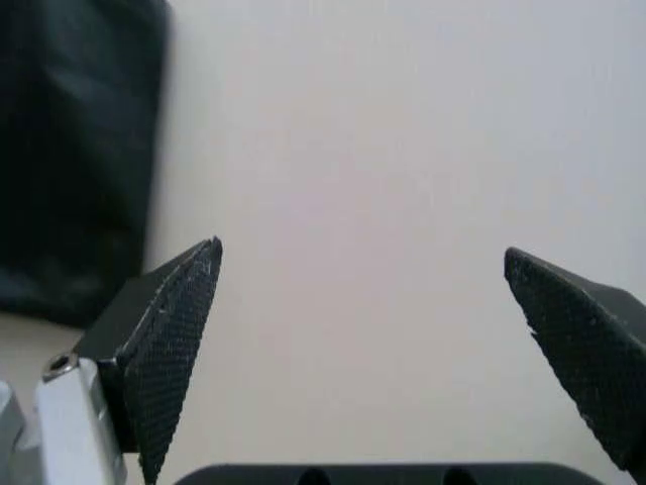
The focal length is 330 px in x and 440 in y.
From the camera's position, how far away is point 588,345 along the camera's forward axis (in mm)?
80

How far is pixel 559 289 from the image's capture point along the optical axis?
0.090m

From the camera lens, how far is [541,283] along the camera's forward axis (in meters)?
0.097

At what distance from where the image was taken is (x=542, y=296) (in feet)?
0.318
